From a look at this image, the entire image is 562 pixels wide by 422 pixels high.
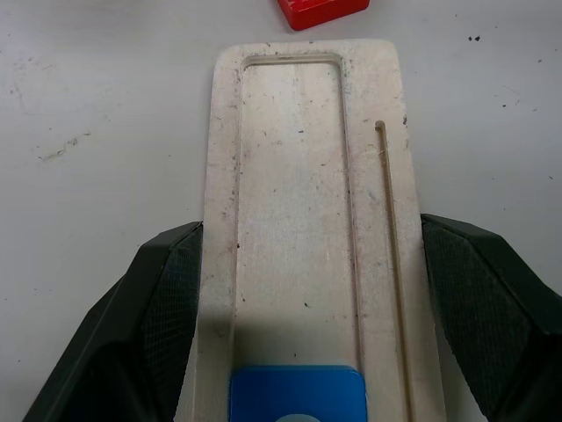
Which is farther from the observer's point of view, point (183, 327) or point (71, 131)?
point (71, 131)

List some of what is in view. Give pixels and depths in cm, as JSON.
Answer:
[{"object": "groove", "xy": [298, 193], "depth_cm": 10.2}]

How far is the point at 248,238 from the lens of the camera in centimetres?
9.9

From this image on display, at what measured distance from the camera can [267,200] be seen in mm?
102

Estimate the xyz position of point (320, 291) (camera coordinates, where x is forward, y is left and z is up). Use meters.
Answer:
(0.093, -0.010, -0.021)

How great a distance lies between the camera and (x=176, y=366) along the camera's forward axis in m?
0.07

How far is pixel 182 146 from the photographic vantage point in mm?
108

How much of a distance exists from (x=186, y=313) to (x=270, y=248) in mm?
28

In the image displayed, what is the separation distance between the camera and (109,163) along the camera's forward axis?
10.8cm

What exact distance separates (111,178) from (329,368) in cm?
8.3

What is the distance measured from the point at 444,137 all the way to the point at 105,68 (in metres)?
0.12

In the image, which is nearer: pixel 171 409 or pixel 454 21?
pixel 171 409

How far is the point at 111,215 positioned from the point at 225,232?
3.5cm

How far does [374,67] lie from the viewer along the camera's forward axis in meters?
0.11

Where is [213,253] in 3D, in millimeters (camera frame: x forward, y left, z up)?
(96, 19, -12)

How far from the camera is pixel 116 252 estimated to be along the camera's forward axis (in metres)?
0.10

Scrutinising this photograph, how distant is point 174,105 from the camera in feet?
0.37

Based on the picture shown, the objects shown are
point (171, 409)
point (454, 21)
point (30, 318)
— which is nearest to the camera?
point (171, 409)
